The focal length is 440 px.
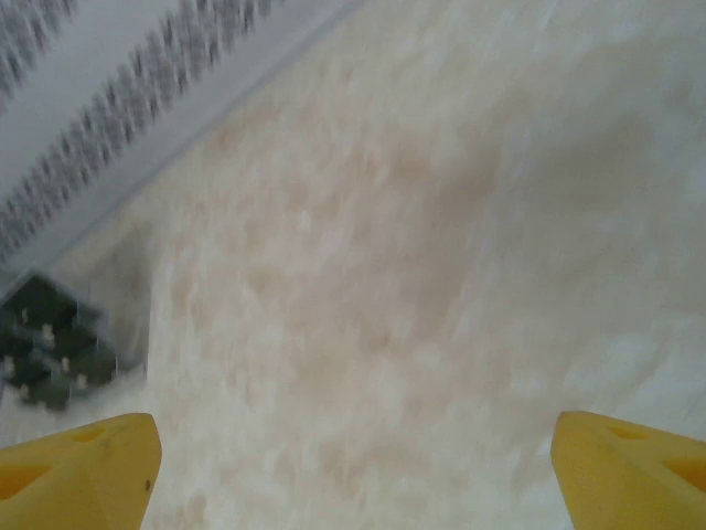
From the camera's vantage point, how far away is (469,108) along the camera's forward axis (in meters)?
0.308

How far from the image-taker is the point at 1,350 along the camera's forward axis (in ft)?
1.610

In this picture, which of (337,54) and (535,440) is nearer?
(535,440)

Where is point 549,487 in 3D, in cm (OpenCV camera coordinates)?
(9.5, 10.5, 20.7)

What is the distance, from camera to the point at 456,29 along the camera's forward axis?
341 mm

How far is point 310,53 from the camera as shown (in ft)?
1.506

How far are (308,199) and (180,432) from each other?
0.240 metres

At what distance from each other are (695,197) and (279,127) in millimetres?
359

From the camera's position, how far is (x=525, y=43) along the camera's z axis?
0.975ft

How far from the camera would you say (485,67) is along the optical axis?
311mm

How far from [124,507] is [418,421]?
0.200 metres

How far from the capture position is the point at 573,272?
9.12 inches

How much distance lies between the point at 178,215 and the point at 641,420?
49.3cm

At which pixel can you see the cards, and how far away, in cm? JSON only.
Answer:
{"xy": [50, 343], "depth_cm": 46.2}

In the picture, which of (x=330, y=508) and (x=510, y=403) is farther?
(x=330, y=508)

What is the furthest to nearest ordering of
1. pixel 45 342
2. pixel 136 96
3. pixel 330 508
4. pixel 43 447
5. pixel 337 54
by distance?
1. pixel 136 96
2. pixel 45 342
3. pixel 337 54
4. pixel 330 508
5. pixel 43 447

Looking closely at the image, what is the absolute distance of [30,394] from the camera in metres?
0.504

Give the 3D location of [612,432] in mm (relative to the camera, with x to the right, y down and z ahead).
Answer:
(47, 30, 78)
